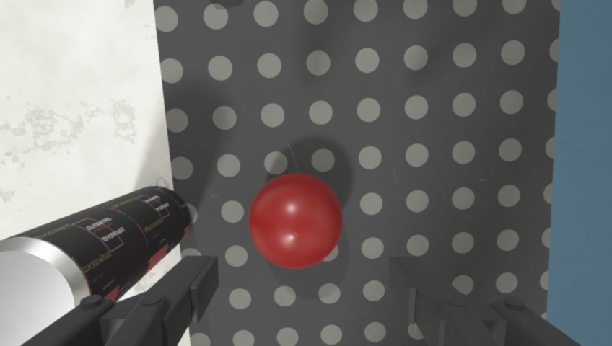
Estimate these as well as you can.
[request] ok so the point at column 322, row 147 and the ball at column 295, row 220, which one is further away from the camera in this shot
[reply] point at column 322, row 147
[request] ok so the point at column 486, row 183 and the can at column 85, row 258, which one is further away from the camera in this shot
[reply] point at column 486, row 183
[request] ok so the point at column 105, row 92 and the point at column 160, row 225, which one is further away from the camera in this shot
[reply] point at column 105, row 92
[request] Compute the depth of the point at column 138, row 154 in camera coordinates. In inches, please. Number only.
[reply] 10.2
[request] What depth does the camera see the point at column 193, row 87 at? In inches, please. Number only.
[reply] 10.0
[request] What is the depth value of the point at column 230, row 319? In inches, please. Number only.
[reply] 11.0
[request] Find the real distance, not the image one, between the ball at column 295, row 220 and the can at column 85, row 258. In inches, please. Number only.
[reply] 4.2
